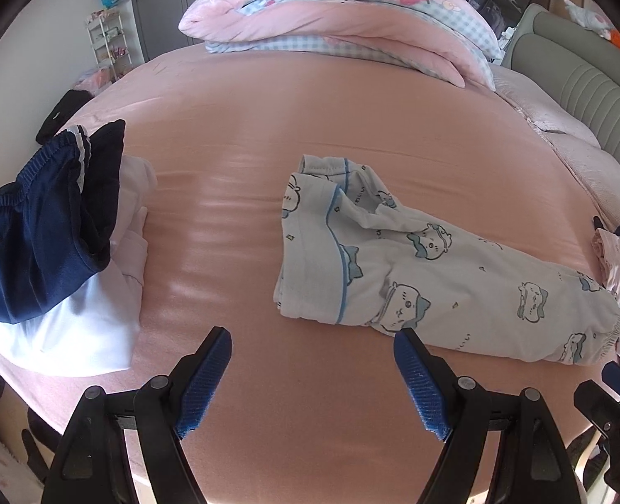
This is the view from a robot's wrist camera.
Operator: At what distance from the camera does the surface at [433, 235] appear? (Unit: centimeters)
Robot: 18.0 centimeters
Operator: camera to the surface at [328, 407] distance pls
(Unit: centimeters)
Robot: 13.7 centimeters
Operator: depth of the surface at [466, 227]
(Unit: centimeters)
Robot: 21.8 centimeters
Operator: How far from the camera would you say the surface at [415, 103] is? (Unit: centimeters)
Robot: 38.1 centimeters
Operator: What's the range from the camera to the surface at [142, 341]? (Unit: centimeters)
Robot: 15.3 centimeters
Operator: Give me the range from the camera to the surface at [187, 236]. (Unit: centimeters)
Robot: 20.7 centimeters
